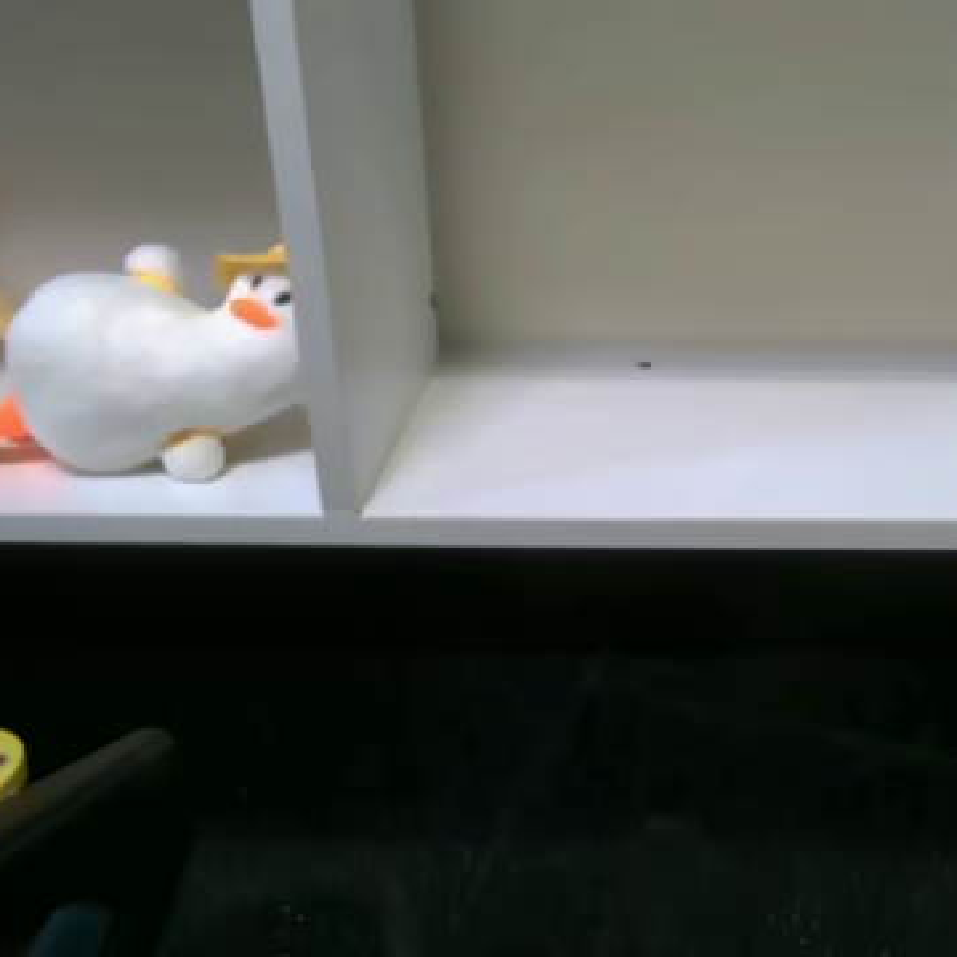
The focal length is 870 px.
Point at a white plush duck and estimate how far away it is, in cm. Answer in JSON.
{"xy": [150, 373], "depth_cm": 32.4}
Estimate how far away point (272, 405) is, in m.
0.348
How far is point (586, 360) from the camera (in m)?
0.460
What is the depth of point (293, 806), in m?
0.309
